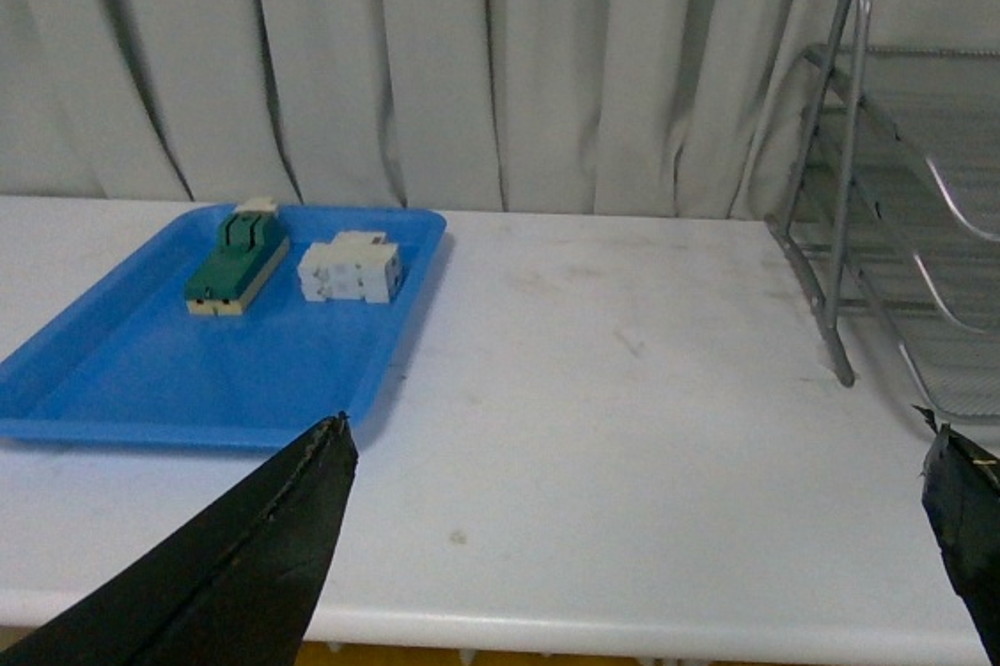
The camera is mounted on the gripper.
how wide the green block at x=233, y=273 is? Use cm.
5.4 centimetres.

